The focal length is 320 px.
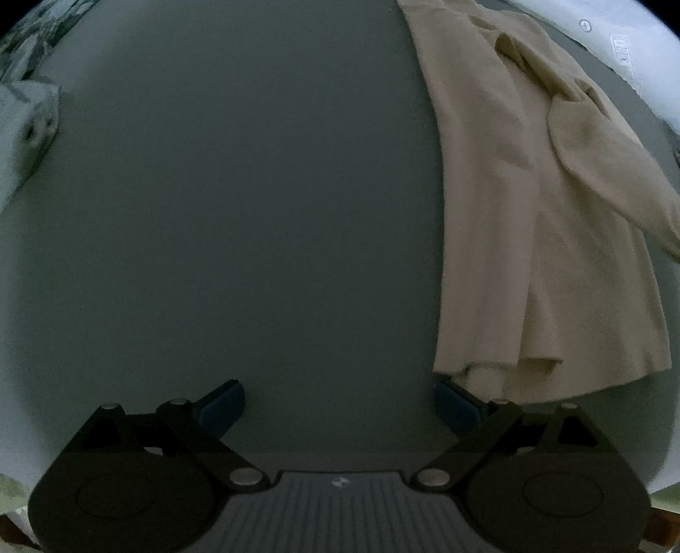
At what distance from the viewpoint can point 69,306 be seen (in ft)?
0.54

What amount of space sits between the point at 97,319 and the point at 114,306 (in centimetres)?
1.7

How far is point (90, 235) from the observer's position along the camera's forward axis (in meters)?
0.17

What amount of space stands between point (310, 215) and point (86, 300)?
16.2 cm

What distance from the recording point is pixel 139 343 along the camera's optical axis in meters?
0.17

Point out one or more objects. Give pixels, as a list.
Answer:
- cream garment [531,213]
- patterned pale cloth [30,115]

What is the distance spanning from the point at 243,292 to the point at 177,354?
5.4 cm

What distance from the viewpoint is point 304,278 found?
0.18 meters

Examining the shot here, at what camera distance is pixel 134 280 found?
17.0 cm

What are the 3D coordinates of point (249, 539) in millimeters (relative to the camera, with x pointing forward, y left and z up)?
(43, 15, -40)

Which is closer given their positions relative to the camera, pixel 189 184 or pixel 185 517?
pixel 185 517

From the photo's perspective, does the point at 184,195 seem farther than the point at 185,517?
Yes

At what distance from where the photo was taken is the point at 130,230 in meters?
0.17

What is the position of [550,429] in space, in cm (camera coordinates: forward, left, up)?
(7.3, -6.2, -3.5)

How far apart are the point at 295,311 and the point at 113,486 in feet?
0.45

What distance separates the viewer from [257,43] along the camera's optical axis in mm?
204

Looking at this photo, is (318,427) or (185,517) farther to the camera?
(318,427)

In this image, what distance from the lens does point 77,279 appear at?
16.6 centimetres
